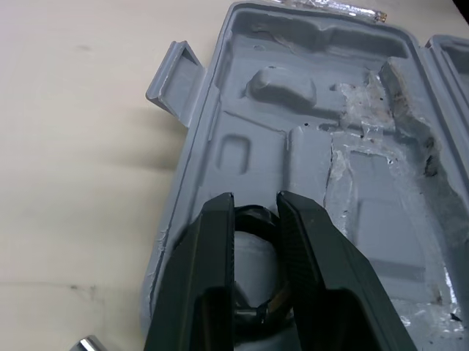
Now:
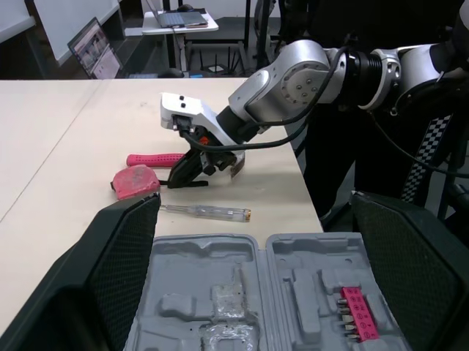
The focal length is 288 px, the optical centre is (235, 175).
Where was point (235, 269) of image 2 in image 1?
[370, 72]
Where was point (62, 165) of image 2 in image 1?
out of view
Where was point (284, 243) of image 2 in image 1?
[457, 51]
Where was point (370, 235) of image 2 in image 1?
on the gripper
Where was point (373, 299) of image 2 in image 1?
out of view
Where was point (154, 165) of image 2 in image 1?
out of view
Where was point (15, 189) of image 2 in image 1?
out of view
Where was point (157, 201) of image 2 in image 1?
on the gripper
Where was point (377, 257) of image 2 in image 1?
on the gripper
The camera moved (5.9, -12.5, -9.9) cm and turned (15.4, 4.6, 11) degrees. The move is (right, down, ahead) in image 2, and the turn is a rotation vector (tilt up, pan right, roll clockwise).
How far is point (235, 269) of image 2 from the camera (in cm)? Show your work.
Match in image 1: (370, 72)
Lens distortion: small
With the camera's turn undone = (370, 72) rotated by (-15.4, -4.6, -11) degrees = (322, 136)
Parallax in y = 136 - 269 = -133 px
Pixels from centre = 136 - 175 = -39 px
Depth = (focal length * move down - pixels from centre * move ahead) / parallax = (288 * (-12.5) - (-39) * (-9.9)) / (-133) = (-3600 - 386.1) / (-133) = -3986.1 / (-133) = 30.0 cm
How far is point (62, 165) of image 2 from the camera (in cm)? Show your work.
Match in image 1: out of view, so can't triangulate
Estimated depth ≈ 44.2 cm
